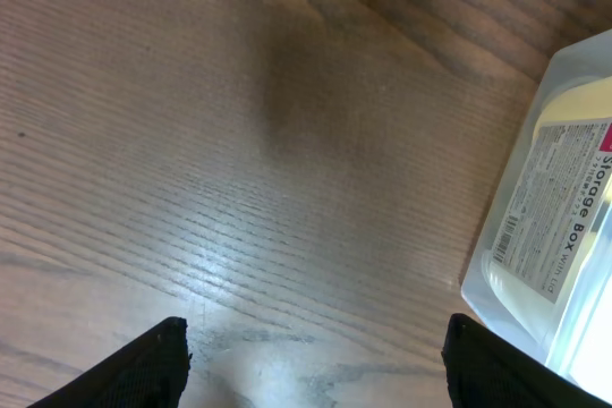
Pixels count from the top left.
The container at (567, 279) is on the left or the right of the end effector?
Right.

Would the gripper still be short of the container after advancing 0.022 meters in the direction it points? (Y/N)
Y.

